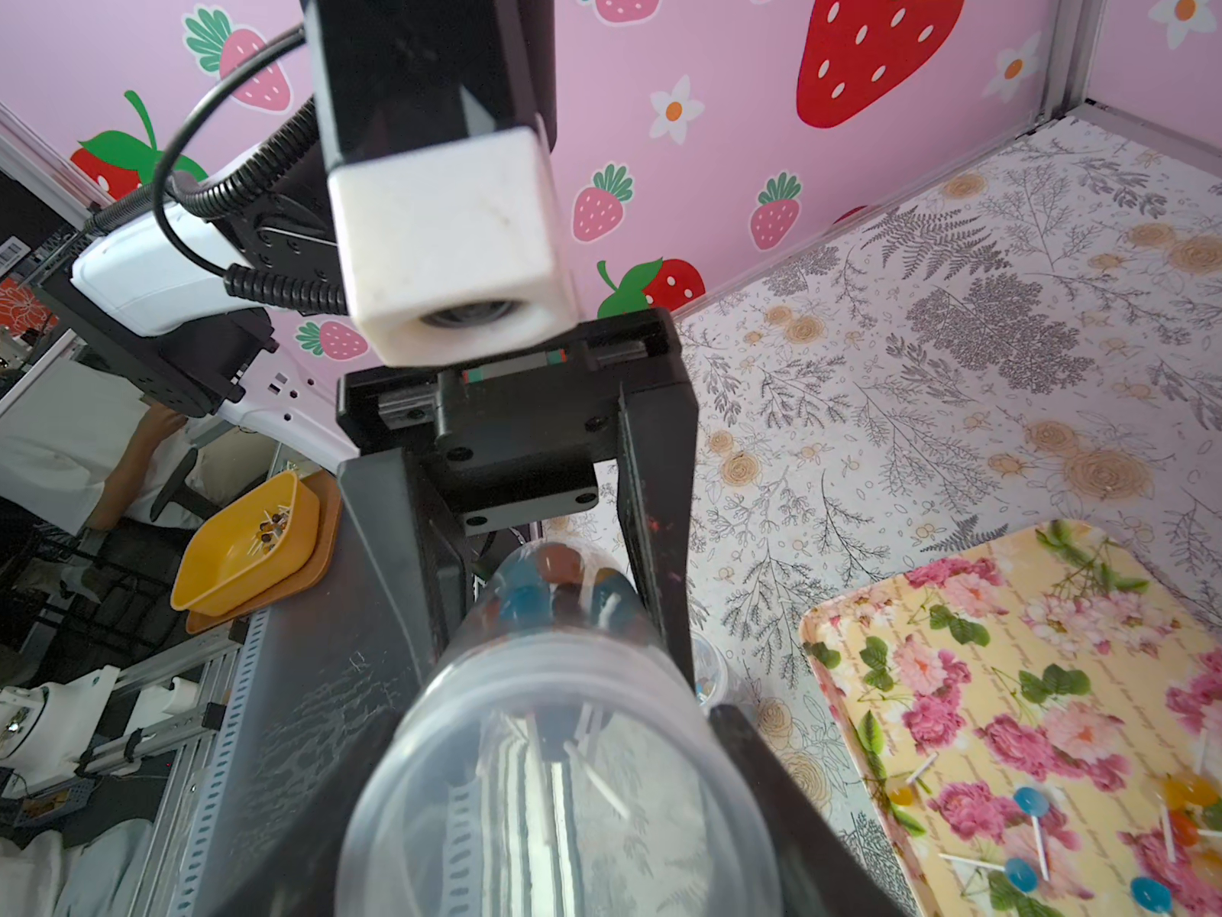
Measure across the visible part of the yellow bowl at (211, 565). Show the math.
Real span ≈ 26.6 cm
Opposite edges: (171, 596), (318, 502)
Span in pixels = √((318 − 171)² + (596 − 502)²) = 174 px
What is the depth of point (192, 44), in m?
0.498
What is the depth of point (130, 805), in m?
0.732
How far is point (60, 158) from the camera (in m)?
0.552
